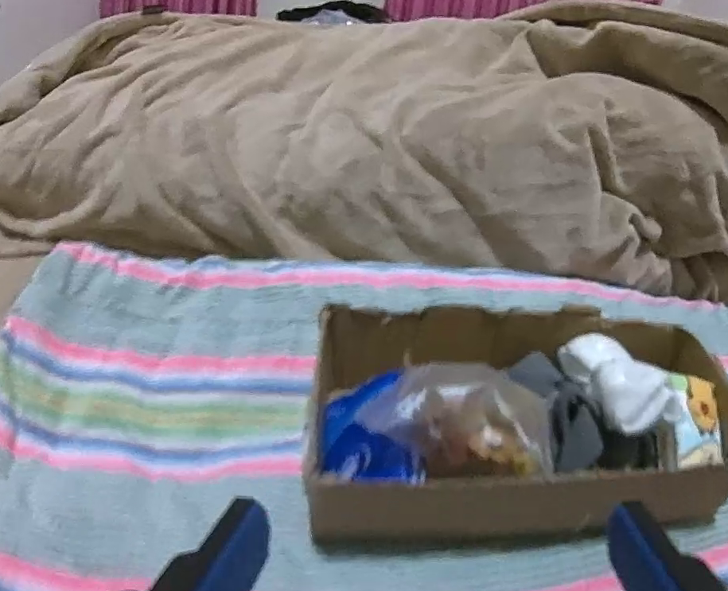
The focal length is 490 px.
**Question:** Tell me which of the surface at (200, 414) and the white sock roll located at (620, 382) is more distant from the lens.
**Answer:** The surface at (200, 414).

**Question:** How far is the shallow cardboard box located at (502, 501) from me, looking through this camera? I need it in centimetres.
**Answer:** 19.9 centimetres.

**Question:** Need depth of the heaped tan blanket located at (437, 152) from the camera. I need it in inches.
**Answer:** 16.6 inches.

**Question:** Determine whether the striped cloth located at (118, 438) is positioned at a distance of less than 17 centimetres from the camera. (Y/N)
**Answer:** N.

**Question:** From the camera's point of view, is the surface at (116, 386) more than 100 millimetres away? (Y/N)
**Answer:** Y.

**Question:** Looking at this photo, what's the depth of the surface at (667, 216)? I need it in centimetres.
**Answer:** 42.4 centimetres.

